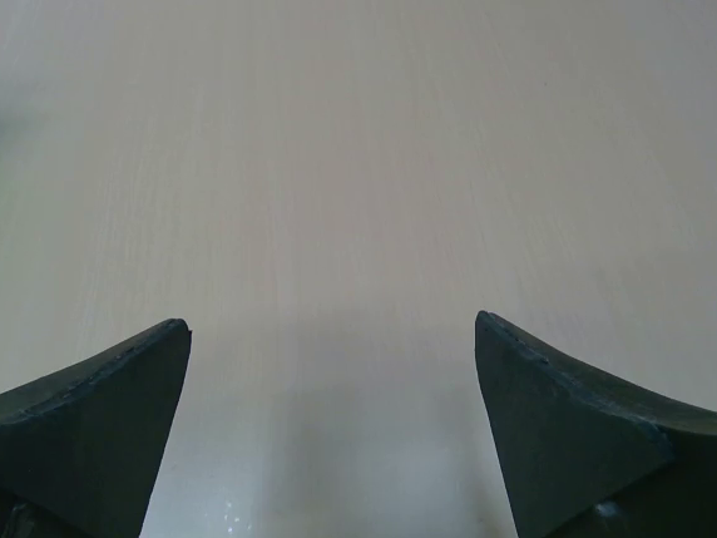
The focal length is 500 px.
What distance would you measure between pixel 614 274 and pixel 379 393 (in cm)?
11.3

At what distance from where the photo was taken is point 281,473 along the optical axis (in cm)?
18.8

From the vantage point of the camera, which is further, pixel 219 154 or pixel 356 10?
pixel 356 10

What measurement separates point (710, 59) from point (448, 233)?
183 millimetres

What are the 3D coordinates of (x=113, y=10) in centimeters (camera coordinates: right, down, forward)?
(-18.3, -19.3, 36.0)

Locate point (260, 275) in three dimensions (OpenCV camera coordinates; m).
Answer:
(-0.046, 0.003, 0.233)

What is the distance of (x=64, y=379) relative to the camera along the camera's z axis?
0.095 metres

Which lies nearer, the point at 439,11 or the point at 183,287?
the point at 183,287

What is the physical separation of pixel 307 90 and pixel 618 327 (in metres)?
0.208

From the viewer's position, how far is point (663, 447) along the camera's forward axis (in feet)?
0.201

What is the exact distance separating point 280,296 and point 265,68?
16.2 centimetres

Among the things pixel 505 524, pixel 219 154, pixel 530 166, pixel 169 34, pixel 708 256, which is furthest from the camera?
pixel 169 34

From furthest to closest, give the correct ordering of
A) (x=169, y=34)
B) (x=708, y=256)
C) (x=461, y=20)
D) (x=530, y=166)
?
(x=169, y=34) → (x=461, y=20) → (x=530, y=166) → (x=708, y=256)

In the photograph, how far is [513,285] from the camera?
216 mm

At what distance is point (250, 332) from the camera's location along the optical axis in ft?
0.716

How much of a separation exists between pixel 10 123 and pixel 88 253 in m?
0.134

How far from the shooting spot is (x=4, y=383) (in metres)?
0.219

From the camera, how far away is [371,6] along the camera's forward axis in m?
0.326

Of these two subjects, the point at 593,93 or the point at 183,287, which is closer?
the point at 183,287

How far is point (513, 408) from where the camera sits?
11.7 centimetres

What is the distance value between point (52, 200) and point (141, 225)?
63 mm

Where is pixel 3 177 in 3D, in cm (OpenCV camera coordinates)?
(-21.1, -5.4, 28.5)

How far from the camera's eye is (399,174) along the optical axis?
9.98 inches
